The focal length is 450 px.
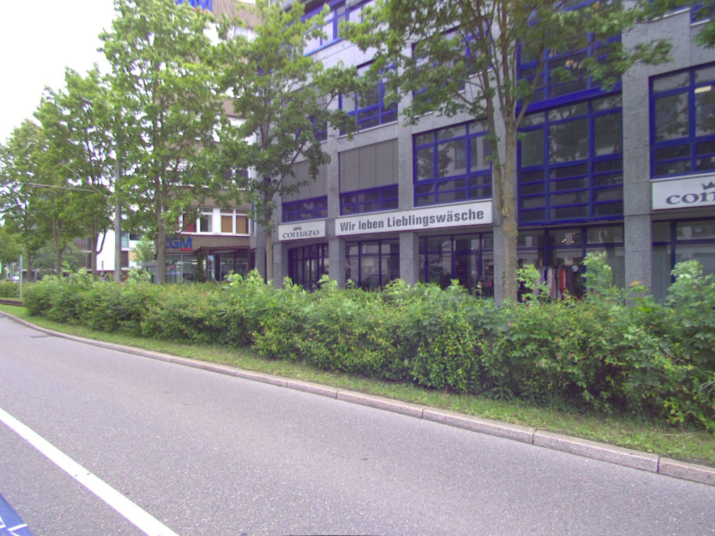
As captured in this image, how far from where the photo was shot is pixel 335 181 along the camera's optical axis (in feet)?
64.2

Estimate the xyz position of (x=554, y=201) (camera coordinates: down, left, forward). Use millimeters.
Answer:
(-2075, -6323, 14693)

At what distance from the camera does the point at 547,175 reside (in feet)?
48.5

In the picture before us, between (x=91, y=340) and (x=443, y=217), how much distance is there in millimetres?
11612

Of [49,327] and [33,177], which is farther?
[33,177]

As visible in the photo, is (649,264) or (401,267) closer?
(649,264)

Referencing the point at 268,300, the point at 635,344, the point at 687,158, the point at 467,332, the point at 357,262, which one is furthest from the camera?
the point at 357,262

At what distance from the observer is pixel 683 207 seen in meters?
12.1

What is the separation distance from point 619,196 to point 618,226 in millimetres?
2574

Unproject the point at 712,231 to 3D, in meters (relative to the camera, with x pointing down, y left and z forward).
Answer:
(-1.10, -10.82, 14.19)

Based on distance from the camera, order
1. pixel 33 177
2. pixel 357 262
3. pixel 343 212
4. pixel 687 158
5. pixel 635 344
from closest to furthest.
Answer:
pixel 635 344
pixel 687 158
pixel 343 212
pixel 357 262
pixel 33 177

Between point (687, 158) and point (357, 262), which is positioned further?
point (357, 262)

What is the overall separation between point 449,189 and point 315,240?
6778 mm

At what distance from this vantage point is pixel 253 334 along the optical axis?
7936 millimetres

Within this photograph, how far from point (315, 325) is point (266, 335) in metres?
1.01

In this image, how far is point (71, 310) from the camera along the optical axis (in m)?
13.2

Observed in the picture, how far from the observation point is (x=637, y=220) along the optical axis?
12.8 metres

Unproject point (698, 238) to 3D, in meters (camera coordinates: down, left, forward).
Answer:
(-0.87, -10.34, 14.11)

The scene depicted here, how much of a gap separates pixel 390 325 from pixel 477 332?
1141mm

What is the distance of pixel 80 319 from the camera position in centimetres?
1291

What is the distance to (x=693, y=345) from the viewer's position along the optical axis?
13.7 feet

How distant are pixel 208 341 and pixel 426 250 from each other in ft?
42.0

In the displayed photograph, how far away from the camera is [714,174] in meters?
11.6
